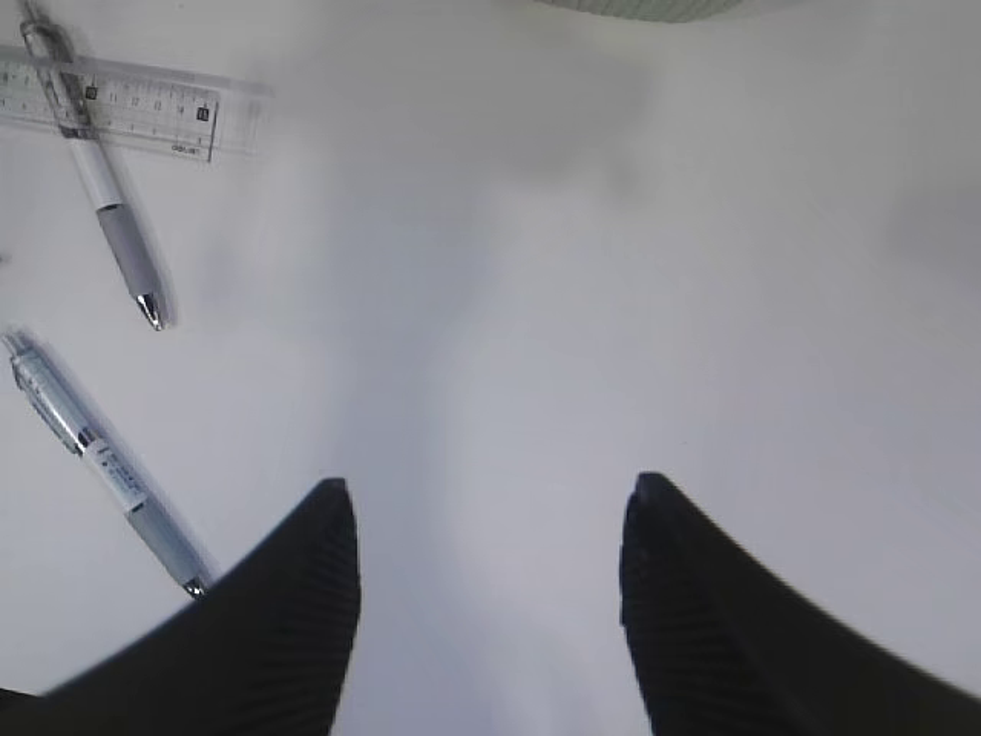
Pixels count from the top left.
Which way is the ruler seen at (189, 115), left or right of the gripper jaws?

left

How far should I advance the hand so its fingertips are level with the ruler seen at (189, 115)?

22.2 cm

Would the jaws have to travel up or down in the wrist-cam image to be aimed directly at the ruler seen at (189, 115)?

up

